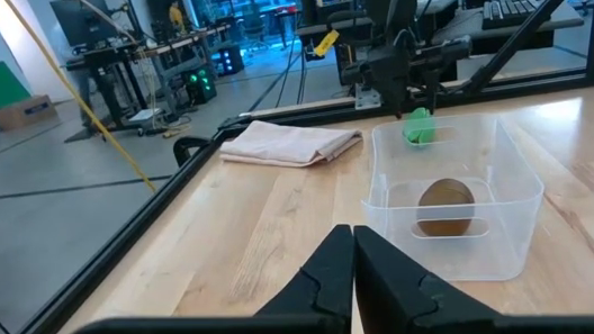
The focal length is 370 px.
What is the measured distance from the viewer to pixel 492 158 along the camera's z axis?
421 millimetres

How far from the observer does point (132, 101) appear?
4.339 metres

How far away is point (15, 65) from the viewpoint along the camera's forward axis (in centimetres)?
501.1

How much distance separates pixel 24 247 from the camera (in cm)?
241.7

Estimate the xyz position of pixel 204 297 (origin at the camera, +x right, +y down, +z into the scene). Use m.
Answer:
(-0.089, 0.127, 0.354)

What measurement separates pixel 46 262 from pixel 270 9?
3609mm

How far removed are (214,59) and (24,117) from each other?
2739 millimetres

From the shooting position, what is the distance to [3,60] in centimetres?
491.2

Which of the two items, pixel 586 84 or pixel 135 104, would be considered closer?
pixel 586 84

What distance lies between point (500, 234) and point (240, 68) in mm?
4967

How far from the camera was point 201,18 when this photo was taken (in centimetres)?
459.5

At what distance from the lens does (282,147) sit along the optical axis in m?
0.632

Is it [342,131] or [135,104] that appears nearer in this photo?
[342,131]

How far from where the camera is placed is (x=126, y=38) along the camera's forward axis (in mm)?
3937

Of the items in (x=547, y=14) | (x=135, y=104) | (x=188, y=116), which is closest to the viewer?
(x=547, y=14)

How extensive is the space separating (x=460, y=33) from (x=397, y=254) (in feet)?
3.565

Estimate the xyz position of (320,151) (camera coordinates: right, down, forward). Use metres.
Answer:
(0.036, -0.024, 0.563)

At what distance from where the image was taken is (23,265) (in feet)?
7.266

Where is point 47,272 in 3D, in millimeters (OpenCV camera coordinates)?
(-1387, 593, 2090)

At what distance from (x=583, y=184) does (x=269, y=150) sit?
0.446 meters

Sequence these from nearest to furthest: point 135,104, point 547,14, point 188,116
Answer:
point 547,14 → point 188,116 → point 135,104

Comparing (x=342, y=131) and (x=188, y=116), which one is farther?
(x=188, y=116)

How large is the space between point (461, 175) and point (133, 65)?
442.1 centimetres
